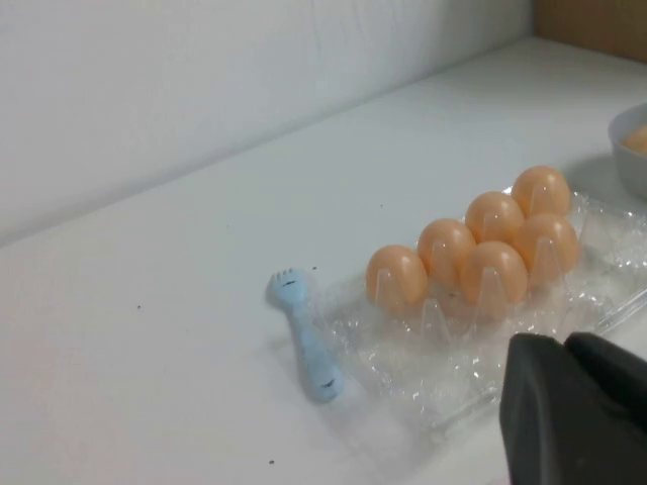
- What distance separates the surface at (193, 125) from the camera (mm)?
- ~741 mm.
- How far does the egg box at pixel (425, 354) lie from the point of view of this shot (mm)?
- ~403 mm.
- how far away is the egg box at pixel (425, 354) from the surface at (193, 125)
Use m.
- ~0.460 m.
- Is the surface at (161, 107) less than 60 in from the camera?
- Yes.
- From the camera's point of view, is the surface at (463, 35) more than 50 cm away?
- Yes.
